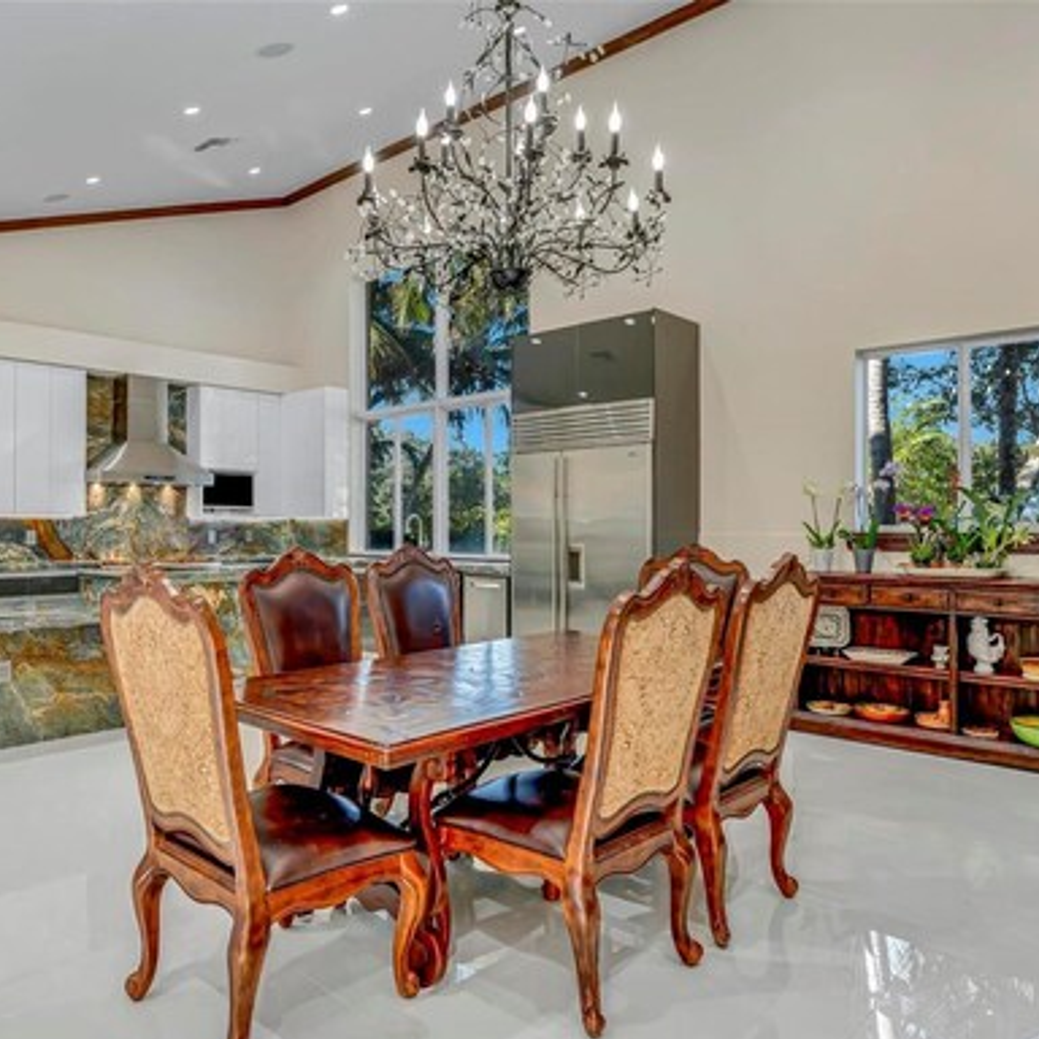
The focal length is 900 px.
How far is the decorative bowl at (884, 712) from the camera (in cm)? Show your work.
Endpoints: (852, 709), (909, 716)
Real size ≈ 31.4 cm
Size in the image = √((909 − 852)² + (716 − 709)²) = 57 px
Depth = focal length × real size / size in the image = 900 × 31.4 / 57 = 495.8 cm
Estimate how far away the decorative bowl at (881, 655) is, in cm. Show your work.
Endpoints: (844, 651), (917, 656)
Real size ≈ 39.5 cm
Size in the image = √((917 − 844)² + (656 − 651)²) = 73 px
Depth = focal length × real size / size in the image = 900 × 39.5 / 73 = 487.0 cm
